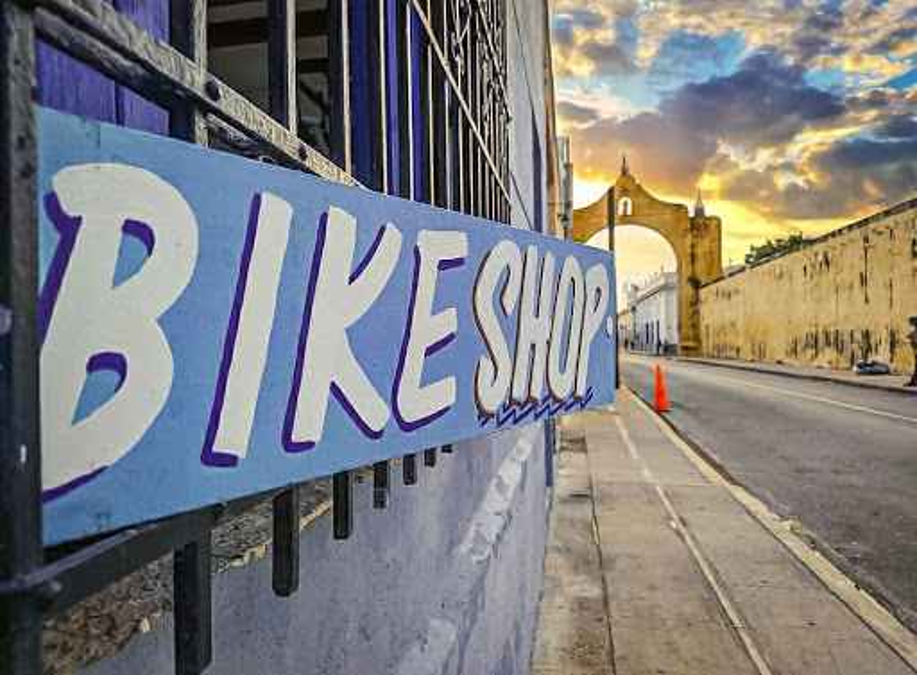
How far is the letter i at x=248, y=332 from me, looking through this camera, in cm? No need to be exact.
about 74 cm
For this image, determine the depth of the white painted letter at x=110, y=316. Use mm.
about 623 mm
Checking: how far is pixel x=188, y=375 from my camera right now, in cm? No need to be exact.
about 69 cm
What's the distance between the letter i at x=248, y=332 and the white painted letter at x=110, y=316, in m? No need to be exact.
about 0.14 m
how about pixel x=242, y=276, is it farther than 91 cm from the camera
no
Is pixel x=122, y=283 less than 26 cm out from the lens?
no
